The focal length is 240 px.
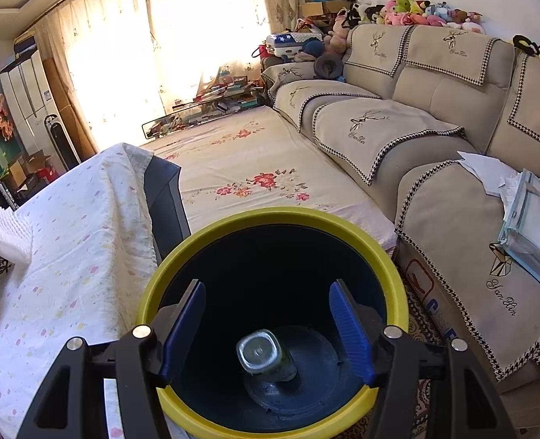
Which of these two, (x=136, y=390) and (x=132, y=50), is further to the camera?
(x=132, y=50)

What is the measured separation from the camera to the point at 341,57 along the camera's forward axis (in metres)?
1.66

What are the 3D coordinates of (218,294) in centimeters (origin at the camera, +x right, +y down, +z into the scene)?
(-6.3, 9.1, 28.3)

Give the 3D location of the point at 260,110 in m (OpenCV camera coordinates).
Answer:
(-0.083, -1.031, 2.128)

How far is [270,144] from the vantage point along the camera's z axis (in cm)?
149.9

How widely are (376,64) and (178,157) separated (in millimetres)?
1554

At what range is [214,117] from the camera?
85.75 inches

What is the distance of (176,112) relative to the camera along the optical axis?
221.0 cm

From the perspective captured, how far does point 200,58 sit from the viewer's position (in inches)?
83.02

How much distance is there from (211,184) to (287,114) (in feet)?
2.69

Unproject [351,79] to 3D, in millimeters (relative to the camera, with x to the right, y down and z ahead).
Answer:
(637, -1090, 1586)

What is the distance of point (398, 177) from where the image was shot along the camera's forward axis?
0.72m

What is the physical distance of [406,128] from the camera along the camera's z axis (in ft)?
2.56

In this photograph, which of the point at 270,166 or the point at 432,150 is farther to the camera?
the point at 270,166

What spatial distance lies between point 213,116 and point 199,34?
38.94 inches

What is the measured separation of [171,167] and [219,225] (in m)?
0.28

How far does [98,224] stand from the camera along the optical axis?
22.2 centimetres

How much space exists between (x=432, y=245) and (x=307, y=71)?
1.70 meters

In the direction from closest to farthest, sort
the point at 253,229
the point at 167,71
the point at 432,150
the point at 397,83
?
the point at 253,229 < the point at 432,150 < the point at 397,83 < the point at 167,71

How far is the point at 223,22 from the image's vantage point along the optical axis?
189.4cm

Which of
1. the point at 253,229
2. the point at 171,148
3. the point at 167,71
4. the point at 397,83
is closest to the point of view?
the point at 253,229

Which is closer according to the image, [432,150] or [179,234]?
[179,234]

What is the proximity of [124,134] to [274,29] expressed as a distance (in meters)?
2.05
